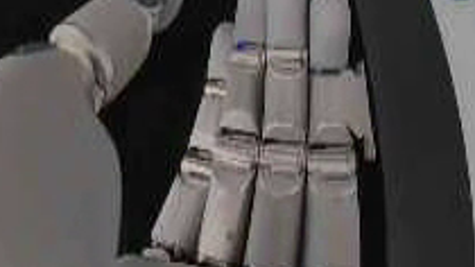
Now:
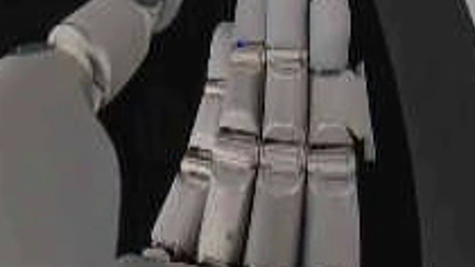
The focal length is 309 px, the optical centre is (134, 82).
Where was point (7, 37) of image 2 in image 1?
[8, 23]
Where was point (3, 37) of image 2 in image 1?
[3, 23]
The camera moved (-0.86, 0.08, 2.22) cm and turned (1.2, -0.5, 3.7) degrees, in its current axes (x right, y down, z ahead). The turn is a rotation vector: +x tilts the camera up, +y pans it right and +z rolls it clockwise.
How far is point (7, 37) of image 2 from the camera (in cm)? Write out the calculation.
Match in image 1: (8, 23)
Lens distortion: too large to triangulate
Depth by eye ≈ 75.2 cm
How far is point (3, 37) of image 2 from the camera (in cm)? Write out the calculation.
Match in image 1: (3, 23)
Lens distortion: too large to triangulate
Depth by eye ≈ 75.7 cm
